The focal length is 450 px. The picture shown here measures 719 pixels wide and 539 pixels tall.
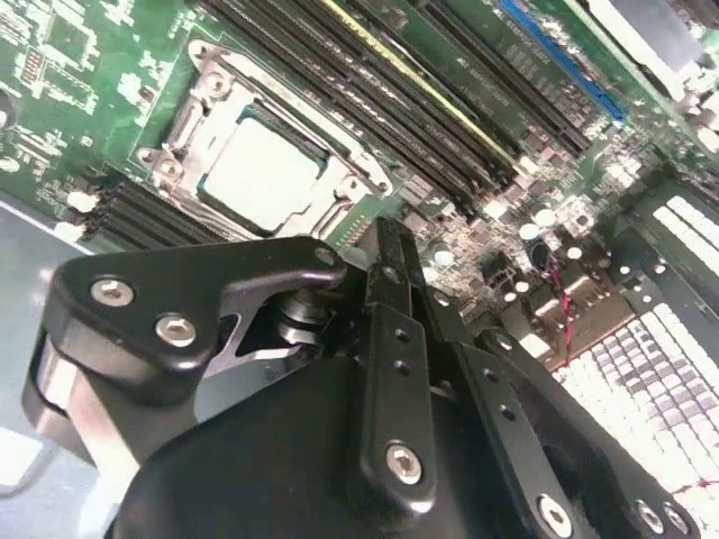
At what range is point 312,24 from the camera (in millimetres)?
170

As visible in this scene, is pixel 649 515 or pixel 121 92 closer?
pixel 649 515

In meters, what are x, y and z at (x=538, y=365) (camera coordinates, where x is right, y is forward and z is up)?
(0.046, 0.112, -0.025)

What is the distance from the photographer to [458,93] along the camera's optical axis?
0.184 metres

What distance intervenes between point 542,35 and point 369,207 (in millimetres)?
101

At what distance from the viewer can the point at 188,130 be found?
195mm

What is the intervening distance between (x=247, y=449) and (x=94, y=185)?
190 millimetres

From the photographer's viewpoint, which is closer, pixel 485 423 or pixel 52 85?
pixel 485 423

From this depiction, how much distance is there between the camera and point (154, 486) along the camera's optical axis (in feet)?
0.175

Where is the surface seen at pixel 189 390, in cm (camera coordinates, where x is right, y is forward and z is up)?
(-2.7, 7.1, -2.0)

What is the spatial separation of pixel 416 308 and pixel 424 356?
0.106ft

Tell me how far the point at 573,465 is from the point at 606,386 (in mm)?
161

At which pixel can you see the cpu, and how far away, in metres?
(264, 175), 0.202 metres

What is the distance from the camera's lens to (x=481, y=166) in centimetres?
19.7

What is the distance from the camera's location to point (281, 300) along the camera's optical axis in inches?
4.30

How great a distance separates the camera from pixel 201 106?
0.188 meters

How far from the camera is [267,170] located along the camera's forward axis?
20.1 cm

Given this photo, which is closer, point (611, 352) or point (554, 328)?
point (611, 352)
